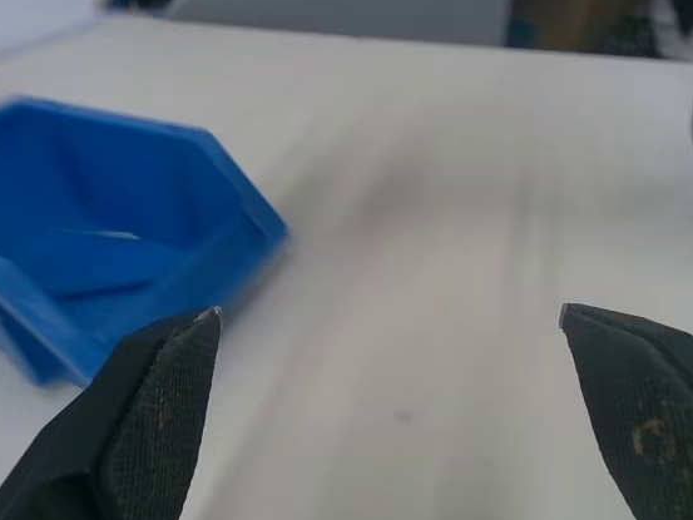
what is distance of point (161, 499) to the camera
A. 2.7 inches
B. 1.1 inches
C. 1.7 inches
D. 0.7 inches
A.

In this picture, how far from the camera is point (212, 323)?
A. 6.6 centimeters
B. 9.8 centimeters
B.

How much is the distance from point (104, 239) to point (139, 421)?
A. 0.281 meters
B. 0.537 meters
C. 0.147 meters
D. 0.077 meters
A.

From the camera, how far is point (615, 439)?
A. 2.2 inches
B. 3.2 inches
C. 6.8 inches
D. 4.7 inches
B.

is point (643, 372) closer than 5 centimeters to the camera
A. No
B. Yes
A.

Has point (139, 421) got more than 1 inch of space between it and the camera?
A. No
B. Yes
B.

